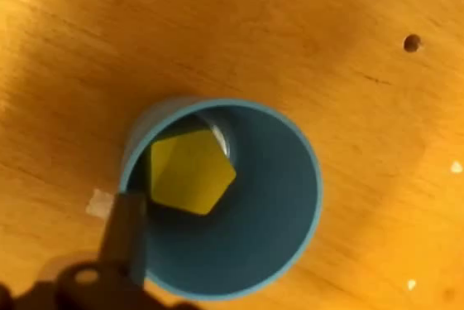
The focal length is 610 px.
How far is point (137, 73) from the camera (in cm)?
29.8
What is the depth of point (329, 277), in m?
0.348
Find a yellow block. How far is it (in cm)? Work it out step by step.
Position in the image: (192, 171)
Endpoints: (191, 131), (193, 213)
Apparent size = sqrt((193 - 191)**2 + (213 - 131)**2) = 82 px
Real size ~ 3.7 cm
Distance from the camera = focal length * real size / apparent size = 610 * 3.7 / 82 = 27.5 cm
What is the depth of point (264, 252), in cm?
21.8
